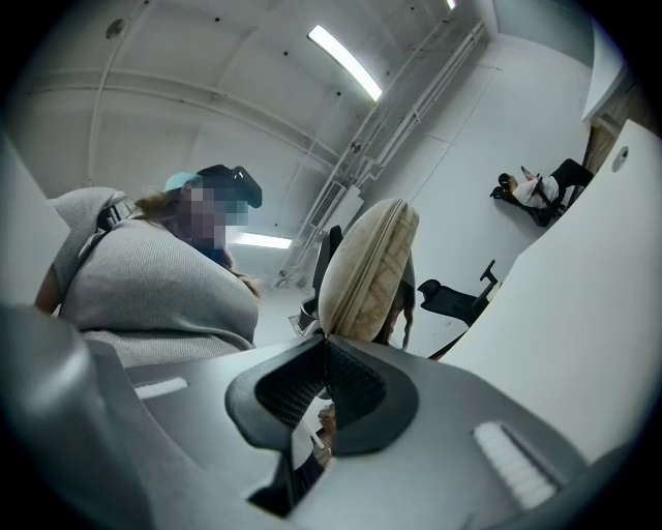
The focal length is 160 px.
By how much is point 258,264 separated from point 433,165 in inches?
139.98

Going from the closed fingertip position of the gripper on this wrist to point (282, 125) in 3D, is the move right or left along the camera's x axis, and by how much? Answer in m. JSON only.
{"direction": "left", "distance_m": 0.603}

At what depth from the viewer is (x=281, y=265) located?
2.89 metres

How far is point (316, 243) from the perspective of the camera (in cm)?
329.5

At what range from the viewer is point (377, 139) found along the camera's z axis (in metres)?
2.36

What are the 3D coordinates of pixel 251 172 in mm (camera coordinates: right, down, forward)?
(-1071, -1228, 1929)

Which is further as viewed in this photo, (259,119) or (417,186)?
(417,186)

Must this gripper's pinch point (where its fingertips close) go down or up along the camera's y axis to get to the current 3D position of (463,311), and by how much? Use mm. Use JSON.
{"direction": "down", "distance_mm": 372}

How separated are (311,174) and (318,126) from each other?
30.53 inches

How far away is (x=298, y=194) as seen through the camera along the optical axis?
257.2 centimetres

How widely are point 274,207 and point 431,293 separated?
2.53 m

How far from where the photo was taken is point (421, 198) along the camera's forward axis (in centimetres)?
214.3

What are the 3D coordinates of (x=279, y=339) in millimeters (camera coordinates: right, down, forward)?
(-866, 1455, 2599)

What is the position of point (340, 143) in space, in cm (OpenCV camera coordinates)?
(23.5, -203.7, 238.8)

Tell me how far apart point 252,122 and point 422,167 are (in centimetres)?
252.5

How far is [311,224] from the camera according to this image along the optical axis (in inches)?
102.02

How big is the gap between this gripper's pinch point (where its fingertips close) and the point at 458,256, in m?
2.45

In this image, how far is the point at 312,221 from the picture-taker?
2.56 m

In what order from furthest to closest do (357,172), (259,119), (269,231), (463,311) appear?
(269,231)
(357,172)
(259,119)
(463,311)

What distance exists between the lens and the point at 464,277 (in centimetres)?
169.8

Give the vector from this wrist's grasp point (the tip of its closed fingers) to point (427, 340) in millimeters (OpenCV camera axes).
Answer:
(1519, 1171, 1866)

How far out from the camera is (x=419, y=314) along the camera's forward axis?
2107 mm

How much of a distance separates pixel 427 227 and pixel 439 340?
1686 millimetres

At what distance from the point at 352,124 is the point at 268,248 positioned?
107.39 inches

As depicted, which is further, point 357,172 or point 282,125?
point 357,172

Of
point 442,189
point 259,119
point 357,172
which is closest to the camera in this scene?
point 259,119
